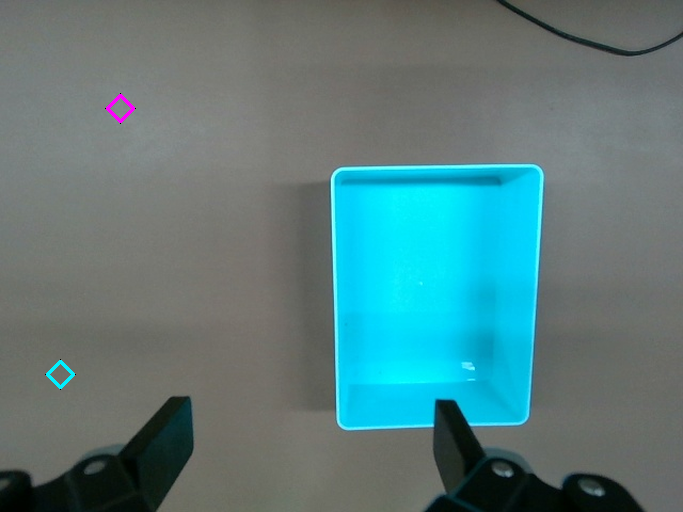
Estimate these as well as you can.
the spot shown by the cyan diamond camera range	22.9 inches
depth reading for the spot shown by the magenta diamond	20.8 inches
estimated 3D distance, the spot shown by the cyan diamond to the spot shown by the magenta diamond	15.0 inches
